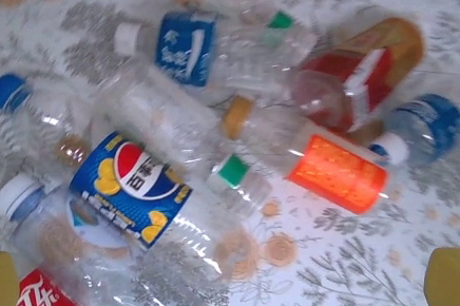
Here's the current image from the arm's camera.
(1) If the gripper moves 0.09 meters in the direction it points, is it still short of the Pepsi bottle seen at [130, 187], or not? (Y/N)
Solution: Y
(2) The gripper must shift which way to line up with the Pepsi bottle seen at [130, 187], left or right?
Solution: Left
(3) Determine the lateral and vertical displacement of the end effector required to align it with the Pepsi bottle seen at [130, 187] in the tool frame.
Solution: Left by 0.062 meters, then down by 0.102 meters
